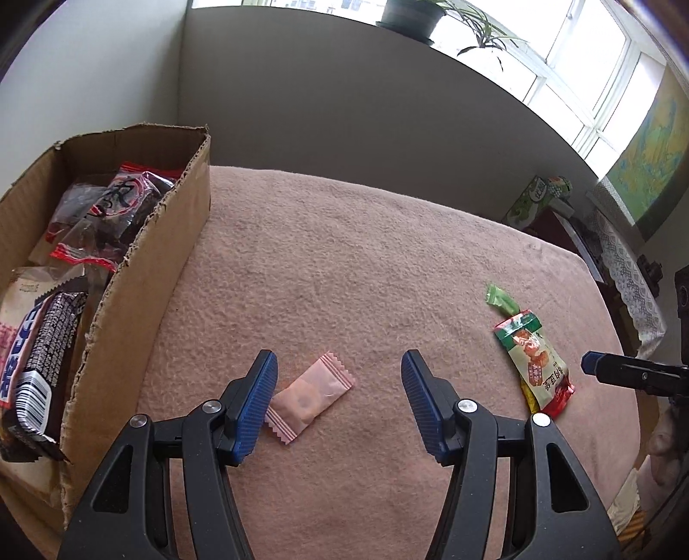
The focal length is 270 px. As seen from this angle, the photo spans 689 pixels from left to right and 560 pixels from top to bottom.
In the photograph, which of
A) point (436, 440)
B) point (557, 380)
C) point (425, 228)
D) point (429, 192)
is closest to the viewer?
point (436, 440)

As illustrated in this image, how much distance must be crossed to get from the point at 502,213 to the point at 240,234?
997 mm

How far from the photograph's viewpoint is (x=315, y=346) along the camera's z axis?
140 mm

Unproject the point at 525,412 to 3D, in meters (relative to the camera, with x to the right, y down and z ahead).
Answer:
(0.140, 0.095, 0.147)

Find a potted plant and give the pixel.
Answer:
[415,17]

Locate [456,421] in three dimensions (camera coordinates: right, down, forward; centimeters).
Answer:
(3.8, 4.4, 7.2)

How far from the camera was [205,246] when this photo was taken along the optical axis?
6.13 inches

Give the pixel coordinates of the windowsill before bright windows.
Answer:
[603,86]

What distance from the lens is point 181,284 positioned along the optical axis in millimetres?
136

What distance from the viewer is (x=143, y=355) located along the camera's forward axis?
95 millimetres

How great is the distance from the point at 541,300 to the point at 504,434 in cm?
24.6

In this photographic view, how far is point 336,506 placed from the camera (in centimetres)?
9.1

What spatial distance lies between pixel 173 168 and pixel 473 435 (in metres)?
0.21

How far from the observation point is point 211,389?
0.360 ft

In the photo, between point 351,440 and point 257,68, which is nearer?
point 351,440

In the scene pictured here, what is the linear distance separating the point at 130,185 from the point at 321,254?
0.13 m

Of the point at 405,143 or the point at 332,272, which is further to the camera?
the point at 405,143

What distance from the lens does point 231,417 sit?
0.07 m

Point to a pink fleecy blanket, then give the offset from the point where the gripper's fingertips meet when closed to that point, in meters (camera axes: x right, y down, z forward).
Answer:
(387, 267), offset (0.035, -0.048, 0.057)

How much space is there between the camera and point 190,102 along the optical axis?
45.1cm
